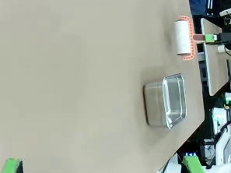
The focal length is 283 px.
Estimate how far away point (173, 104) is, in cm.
80.2
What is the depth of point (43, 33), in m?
0.40
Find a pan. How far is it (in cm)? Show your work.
Position in the image: (166, 100)
Opposite edges: (162, 78), (168, 129)
Size in pixels = sqrt((168 - 162)^2 + (129 - 78)^2) = 51 px
True size: about 11.8 cm
Depth = focal length * true size / size in pixels = 283 * 11.8 / 51 = 65.5 cm
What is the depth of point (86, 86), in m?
0.48
